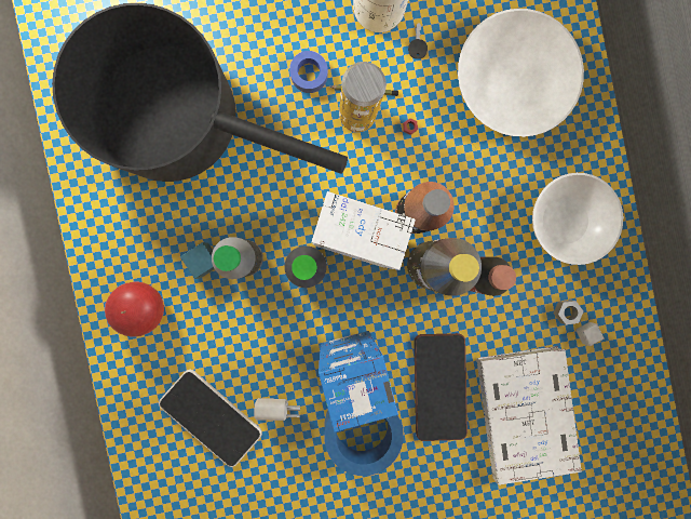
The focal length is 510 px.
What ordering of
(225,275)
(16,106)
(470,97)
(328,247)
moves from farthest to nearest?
1. (16,106)
2. (470,97)
3. (225,275)
4. (328,247)

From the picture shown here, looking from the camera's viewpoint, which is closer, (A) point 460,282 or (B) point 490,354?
(A) point 460,282

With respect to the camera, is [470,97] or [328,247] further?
[470,97]

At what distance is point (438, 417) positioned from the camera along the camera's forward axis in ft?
2.402

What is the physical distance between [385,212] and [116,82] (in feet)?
1.460

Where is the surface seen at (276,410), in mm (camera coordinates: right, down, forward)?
(-94, 207, 700)

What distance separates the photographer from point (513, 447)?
0.721 metres

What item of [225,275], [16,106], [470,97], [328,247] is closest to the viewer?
[328,247]

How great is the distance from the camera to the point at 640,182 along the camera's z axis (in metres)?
0.928

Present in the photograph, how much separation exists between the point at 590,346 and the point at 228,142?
0.602m

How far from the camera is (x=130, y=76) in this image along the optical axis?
71.8cm

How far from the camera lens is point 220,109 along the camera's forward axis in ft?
2.049

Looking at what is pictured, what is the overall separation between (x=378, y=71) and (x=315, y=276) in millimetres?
256

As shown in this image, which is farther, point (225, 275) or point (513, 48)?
point (513, 48)

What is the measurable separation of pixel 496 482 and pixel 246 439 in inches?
14.48

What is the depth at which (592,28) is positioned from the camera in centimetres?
74.6

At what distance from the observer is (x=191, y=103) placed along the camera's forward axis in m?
0.721

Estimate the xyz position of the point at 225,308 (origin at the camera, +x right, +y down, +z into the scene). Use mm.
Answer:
(-172, 70, 728)

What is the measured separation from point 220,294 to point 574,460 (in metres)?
0.556

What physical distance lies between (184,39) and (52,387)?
1.744ft

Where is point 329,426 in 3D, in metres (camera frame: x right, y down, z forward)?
(-0.021, 0.225, 0.687)

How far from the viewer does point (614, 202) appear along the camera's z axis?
27.98 inches

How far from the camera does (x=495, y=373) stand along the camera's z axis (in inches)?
28.31
